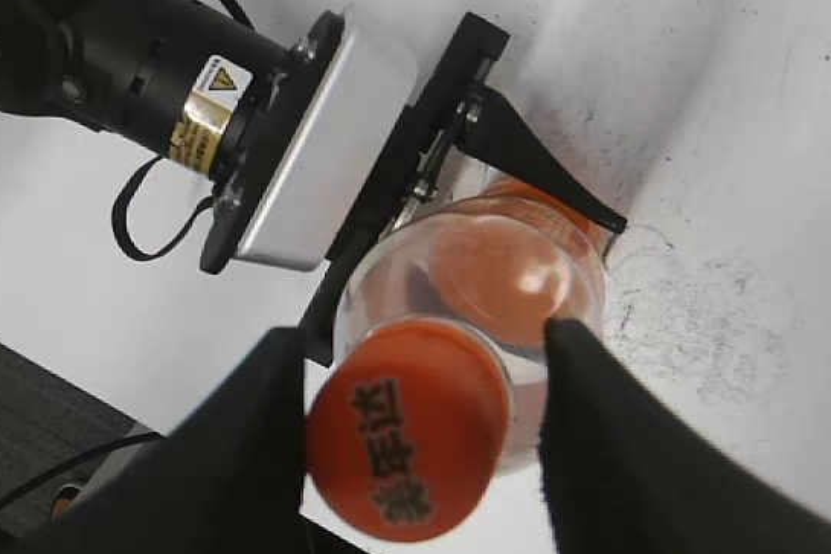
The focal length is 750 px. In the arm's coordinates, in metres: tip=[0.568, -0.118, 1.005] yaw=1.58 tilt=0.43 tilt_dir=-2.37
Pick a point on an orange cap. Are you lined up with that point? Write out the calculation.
Orange cap: at (406, 447)
Going straight down, the gripper lands at: (425, 386)
Offset right in the image: about 0.004 m
Offset up in the image: about -0.001 m
Image right, in the arm's axes = (cos(yaw), sin(yaw)) = (cos(1.58), sin(1.58)) = (-0.009, 1.000)
Image up, in the arm's axes = (-sin(yaw), cos(yaw)) = (-1.000, -0.009)
Move = offset right * image right + offset up * image up = 0.004 * (-0.009, 1.000) + (-0.001) * (-1.000, -0.009) = (0.001, 0.004) m
Target = tip + move = (0.568, -0.118) + (0.001, 0.004) = (0.569, -0.114) m
Distance to move = sqrt(0.001^2 + 0.004^2) = 0.004 m
Lined up (within 0.02 m)? 0.004 < 0.02, so yes
